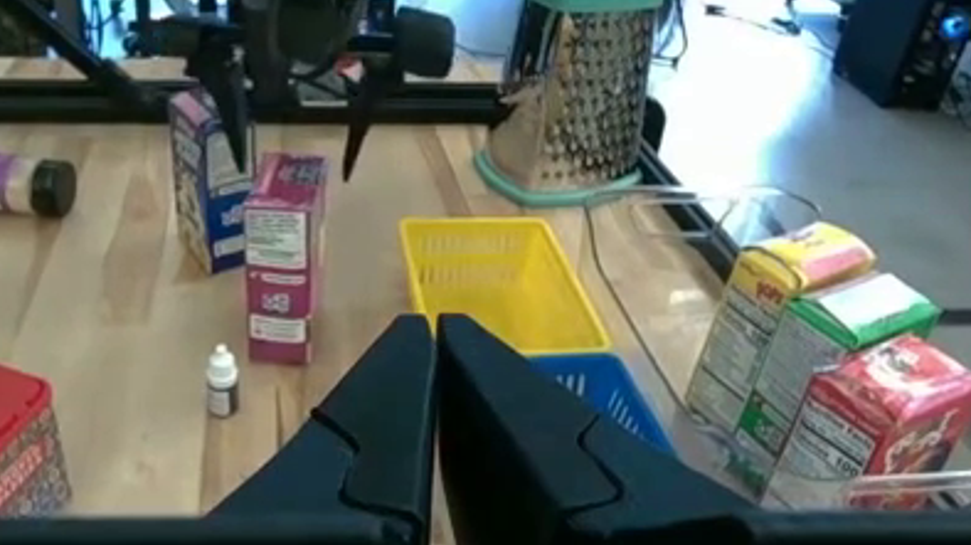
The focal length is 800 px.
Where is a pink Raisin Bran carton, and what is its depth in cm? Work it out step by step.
Location: (292, 176)
Edges: (273, 360), (289, 153)
Size in the image = sqrt((289 - 273)^2 + (360 - 153)^2) = 208 px
Real size: about 13.6 cm
Distance from the camera = focal length * real size / size in the image = 800 * 13.6 / 208 = 52.3 cm
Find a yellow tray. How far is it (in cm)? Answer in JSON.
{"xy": [489, 265], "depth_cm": 60.4}
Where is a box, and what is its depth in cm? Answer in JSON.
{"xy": [888, 408], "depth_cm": 34.5}
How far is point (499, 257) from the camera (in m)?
0.60
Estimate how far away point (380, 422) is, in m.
0.07
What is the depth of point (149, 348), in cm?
53.8
